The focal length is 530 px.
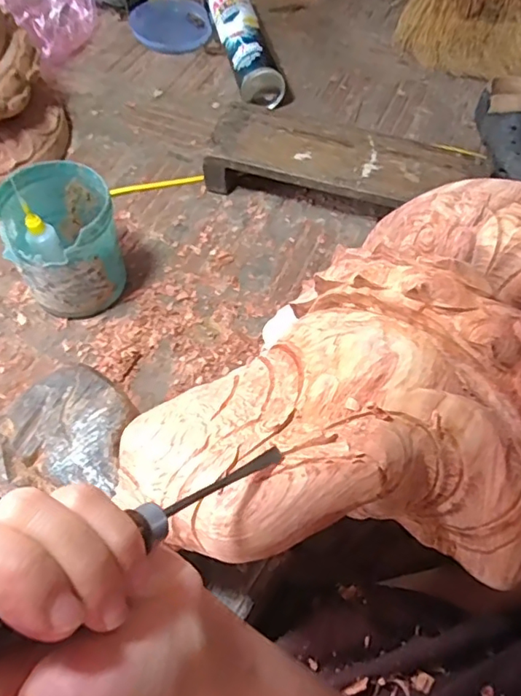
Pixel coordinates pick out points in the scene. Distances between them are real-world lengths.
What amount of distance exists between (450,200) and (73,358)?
0.389m

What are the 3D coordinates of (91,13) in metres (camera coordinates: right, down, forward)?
(-0.263, -0.519, 0.822)

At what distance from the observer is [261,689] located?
0.193 meters

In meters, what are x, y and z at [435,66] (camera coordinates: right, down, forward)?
(0.256, -0.411, 0.785)

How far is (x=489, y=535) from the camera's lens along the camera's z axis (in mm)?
283

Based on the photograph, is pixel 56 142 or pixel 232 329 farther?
pixel 56 142

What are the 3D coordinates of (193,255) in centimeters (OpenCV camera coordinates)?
(-7.9, -10.8, 62.1)

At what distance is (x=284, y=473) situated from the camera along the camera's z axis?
24.0cm

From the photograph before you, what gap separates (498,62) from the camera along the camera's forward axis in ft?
2.517

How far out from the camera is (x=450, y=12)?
2.531ft

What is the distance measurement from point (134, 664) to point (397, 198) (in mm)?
548

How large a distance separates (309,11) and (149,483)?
0.887 m

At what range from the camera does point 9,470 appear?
322 mm

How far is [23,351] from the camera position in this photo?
1.792ft

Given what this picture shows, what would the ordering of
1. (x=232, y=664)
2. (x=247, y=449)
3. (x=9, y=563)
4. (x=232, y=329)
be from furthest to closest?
(x=232, y=329)
(x=247, y=449)
(x=232, y=664)
(x=9, y=563)

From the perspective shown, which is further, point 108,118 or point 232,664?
point 108,118

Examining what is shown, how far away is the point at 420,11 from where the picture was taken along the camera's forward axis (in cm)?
78.8

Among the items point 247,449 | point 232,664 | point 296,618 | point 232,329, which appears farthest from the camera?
point 232,329

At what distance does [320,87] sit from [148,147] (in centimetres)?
26.8

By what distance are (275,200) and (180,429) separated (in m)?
0.457

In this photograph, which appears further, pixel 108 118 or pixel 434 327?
pixel 108 118

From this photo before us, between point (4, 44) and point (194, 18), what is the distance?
1.181ft

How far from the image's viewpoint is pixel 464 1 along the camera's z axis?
2.526ft
